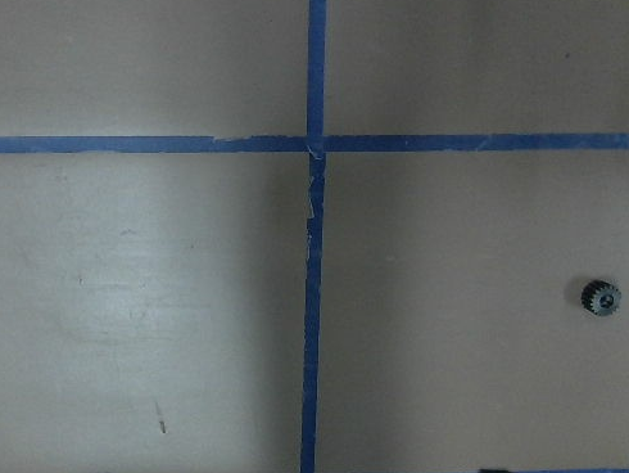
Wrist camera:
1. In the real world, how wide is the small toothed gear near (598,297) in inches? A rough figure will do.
1
